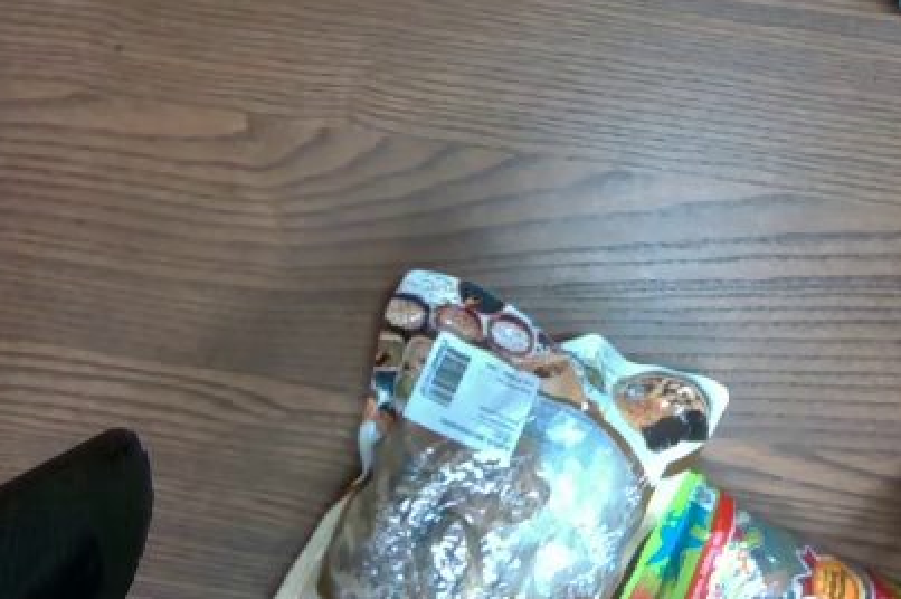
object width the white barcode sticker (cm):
4.8
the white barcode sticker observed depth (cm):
30.6
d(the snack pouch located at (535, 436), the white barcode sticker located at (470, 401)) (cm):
3.1
